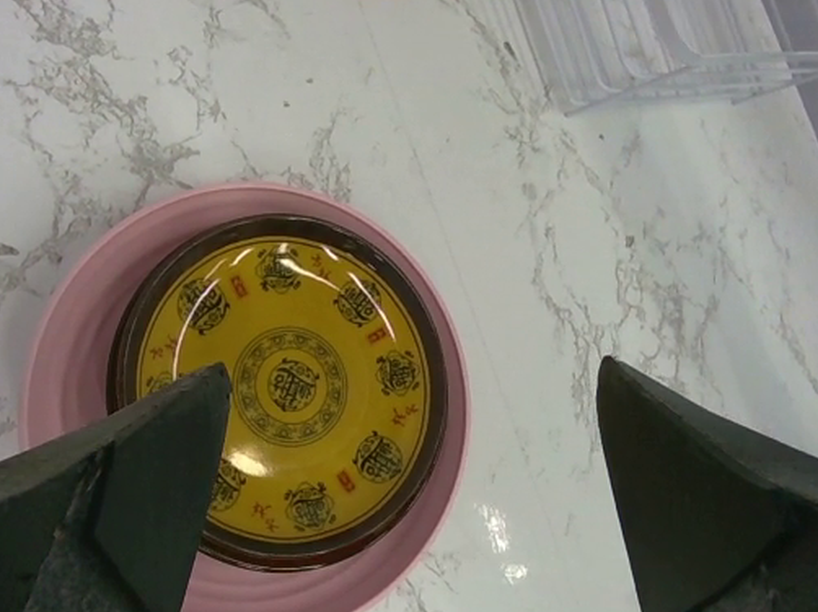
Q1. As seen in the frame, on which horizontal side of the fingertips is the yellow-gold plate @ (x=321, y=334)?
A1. Left

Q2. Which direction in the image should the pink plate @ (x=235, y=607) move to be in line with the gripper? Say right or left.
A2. Right

